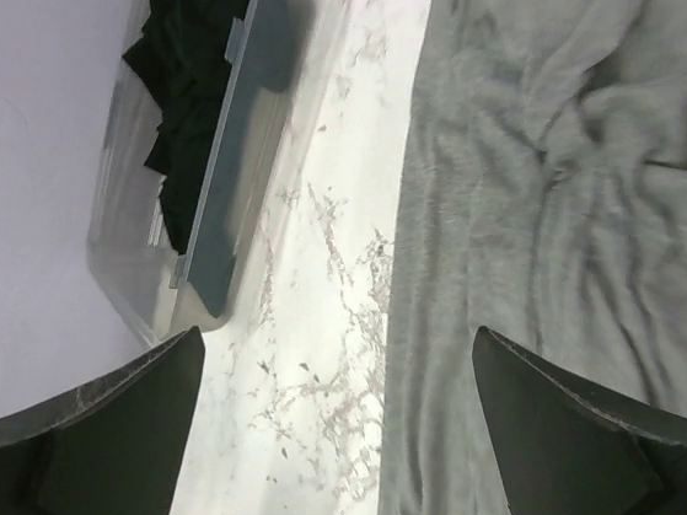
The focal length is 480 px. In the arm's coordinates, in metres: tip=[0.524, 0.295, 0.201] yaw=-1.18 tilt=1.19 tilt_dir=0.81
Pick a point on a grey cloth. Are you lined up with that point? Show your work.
Grey cloth: pixel (568, 215)
Where the gripper would land if lowered vertically: (571, 341)
Offset right in the image ≈ 0.005 m
Offset up in the image ≈ 0.075 m
Image right, in the arm's axes = (cos(yaw), sin(yaw)) = (cos(-1.18), sin(-1.18)) = (0.381, -0.925)
Image up, in the arm's axes = (-sin(yaw), cos(yaw)) = (0.925, 0.381)
Move = offset right * image right + offset up * image up = 0.005 * (0.381, -0.925) + 0.075 * (0.925, 0.381) = (0.071, 0.024) m
New position = tip + move = (0.524, 0.295) + (0.071, 0.024) = (0.595, 0.319) m
Distance to move = sqrt(0.071^2 + 0.024^2) = 0.075 m
Lined up (within 0.02 m)? 0.075 >= 0.02, so no
